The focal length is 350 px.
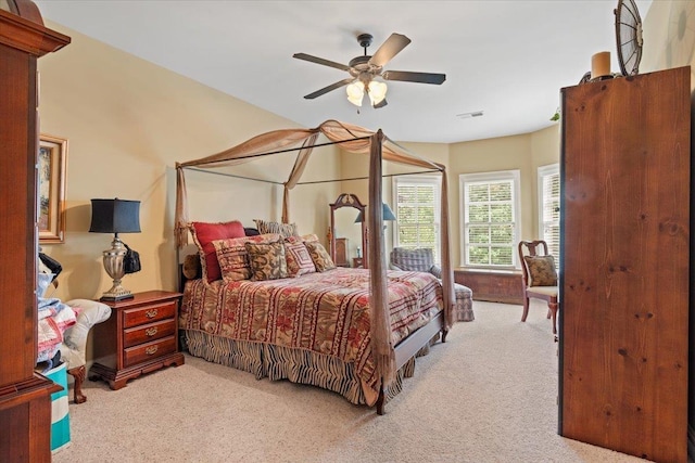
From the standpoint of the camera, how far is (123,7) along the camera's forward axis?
253 centimetres

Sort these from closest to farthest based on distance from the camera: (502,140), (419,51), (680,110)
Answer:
(680,110), (419,51), (502,140)

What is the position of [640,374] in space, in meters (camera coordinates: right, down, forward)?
(1.51, 0.74, 1.82)

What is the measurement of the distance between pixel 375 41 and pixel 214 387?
308cm

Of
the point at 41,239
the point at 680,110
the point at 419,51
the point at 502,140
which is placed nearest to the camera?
the point at 680,110

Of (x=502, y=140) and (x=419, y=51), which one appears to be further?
(x=502, y=140)

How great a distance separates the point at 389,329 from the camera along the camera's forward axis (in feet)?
7.55

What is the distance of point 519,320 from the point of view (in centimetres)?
451

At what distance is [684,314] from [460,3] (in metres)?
2.34

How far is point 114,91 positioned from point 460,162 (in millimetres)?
5126

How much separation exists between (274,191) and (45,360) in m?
3.35

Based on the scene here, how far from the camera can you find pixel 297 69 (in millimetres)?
3490

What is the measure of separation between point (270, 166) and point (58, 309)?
3.11m

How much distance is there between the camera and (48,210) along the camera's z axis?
264 centimetres

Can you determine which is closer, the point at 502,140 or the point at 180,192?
the point at 180,192

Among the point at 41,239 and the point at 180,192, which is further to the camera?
the point at 180,192

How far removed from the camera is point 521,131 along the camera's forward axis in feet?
18.6

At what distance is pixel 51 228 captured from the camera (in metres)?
2.66

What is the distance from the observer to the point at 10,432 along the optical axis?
0.78 m

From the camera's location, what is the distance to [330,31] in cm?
283

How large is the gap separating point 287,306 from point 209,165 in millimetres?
1824

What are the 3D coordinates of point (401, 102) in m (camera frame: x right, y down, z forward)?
(0.67, -1.60, 4.37)

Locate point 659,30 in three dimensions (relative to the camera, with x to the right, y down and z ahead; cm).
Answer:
(211, -135, 238)
